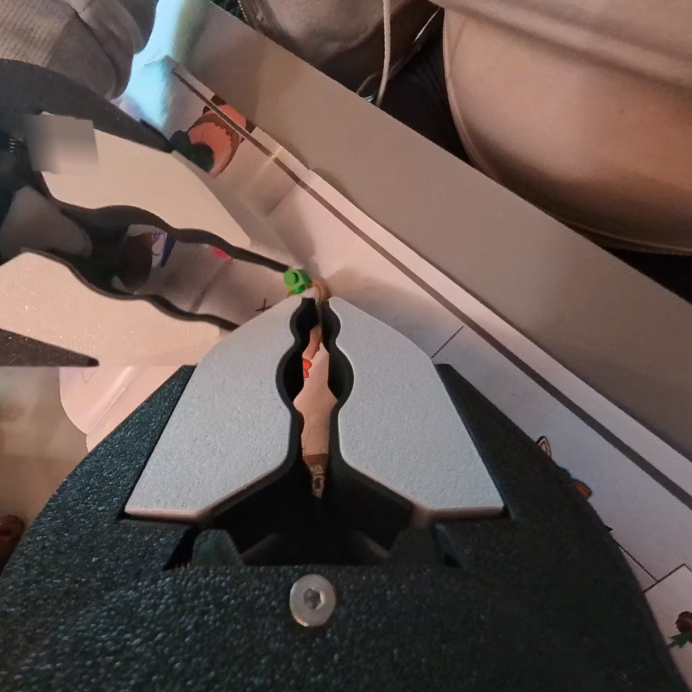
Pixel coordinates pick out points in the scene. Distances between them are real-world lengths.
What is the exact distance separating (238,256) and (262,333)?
45 mm

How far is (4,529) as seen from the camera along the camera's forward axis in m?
0.196

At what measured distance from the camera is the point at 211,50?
0.224 meters

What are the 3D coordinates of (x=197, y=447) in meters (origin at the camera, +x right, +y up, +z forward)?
(-0.029, -0.019, 0.074)

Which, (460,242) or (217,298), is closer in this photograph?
(460,242)

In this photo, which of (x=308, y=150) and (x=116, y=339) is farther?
(x=308, y=150)

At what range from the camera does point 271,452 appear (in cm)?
7.4

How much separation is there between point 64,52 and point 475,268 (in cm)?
21.8

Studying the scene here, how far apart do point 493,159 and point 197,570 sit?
23.3 centimetres

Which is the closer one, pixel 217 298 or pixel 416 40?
pixel 217 298

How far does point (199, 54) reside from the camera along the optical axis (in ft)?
0.750

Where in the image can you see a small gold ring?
(319,286)

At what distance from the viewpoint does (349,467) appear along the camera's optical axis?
0.072 meters

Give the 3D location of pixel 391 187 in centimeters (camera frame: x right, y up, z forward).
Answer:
(1.7, 6.1, 14.8)

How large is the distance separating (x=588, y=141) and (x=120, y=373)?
240 millimetres

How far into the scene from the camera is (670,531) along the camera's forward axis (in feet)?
0.317

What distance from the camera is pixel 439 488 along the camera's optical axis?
0.070 m

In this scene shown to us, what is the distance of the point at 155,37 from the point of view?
262 millimetres
